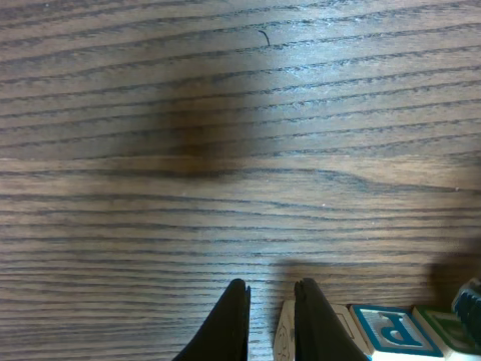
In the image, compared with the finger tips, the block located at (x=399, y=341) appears lower.
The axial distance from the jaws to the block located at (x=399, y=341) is 1.6 cm.
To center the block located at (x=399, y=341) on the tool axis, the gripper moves 5.2 cm to the right and 4.0 cm down.
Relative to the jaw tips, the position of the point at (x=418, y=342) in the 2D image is lower.
